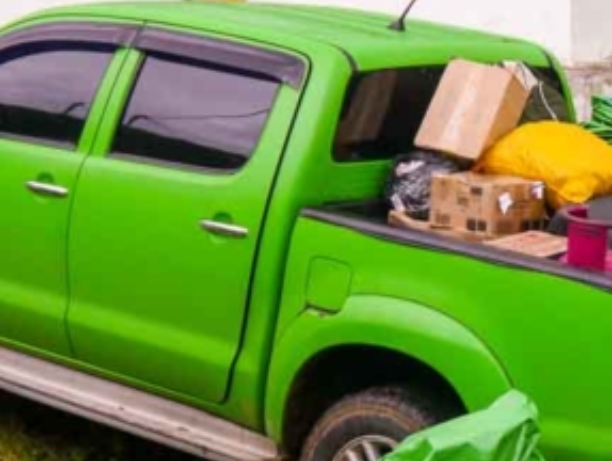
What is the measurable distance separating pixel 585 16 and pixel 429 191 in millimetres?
7760

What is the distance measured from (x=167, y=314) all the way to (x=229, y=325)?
0.29 m

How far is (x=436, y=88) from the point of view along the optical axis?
6.91 m

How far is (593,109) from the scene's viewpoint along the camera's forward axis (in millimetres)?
7198

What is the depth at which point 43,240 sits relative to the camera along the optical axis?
702 centimetres

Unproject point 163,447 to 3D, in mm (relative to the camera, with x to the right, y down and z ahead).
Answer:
(-578, 876, 7631)

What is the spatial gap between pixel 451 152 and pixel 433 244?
0.73 m

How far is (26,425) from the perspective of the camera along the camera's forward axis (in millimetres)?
7790

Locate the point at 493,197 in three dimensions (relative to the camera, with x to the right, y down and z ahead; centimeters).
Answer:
(63, -11, 630)

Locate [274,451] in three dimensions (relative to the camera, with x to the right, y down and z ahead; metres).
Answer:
(-0.11, 0.76, 6.48)

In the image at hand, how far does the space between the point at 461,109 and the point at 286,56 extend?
65cm

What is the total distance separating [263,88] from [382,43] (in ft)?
1.65

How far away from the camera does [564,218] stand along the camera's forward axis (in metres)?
6.29

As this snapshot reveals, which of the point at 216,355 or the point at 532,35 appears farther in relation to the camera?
the point at 532,35

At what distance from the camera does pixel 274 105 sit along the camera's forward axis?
654cm

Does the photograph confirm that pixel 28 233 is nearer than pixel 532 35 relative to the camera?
Yes

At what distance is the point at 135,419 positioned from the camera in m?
6.77

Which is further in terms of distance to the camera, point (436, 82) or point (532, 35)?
point (532, 35)

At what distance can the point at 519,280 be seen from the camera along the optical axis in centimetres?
574

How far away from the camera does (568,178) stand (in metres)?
6.47

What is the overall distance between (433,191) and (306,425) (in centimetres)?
92
